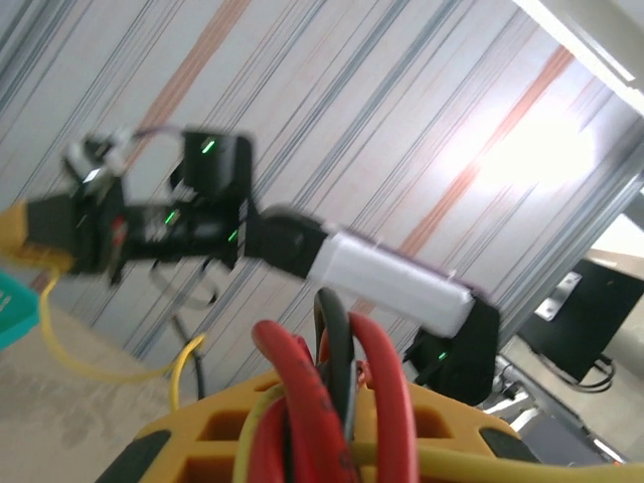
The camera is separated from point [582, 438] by 0.812 metres.
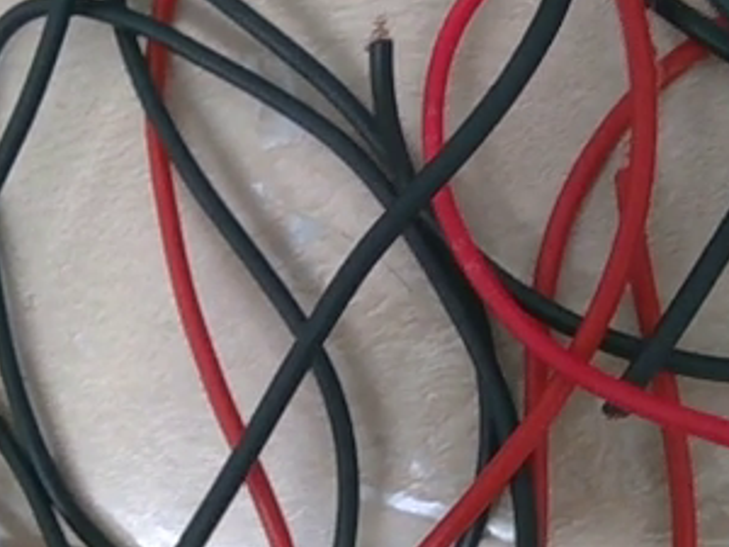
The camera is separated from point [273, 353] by 0.145 metres.
